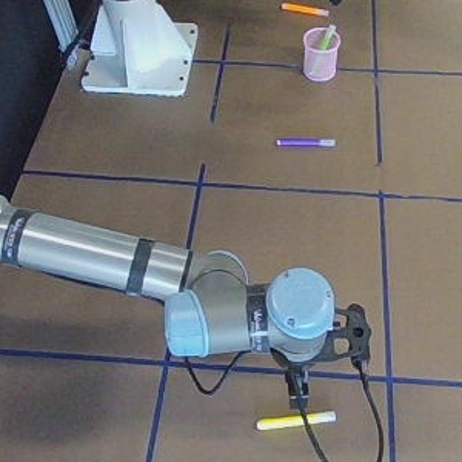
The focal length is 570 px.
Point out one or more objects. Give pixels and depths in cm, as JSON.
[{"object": "purple highlighter pen", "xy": [281, 142], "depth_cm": 131.9}]
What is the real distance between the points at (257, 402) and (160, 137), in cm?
65.5
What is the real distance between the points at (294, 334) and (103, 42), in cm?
109.8
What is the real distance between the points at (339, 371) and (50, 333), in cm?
53.7
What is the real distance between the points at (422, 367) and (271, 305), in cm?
50.8
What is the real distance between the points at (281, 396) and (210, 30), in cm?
101.0
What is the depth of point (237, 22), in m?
1.569
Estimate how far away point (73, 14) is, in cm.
139.9
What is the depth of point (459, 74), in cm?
145.8
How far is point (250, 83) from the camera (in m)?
1.442
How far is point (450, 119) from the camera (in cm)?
136.8
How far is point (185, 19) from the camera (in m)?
1.579
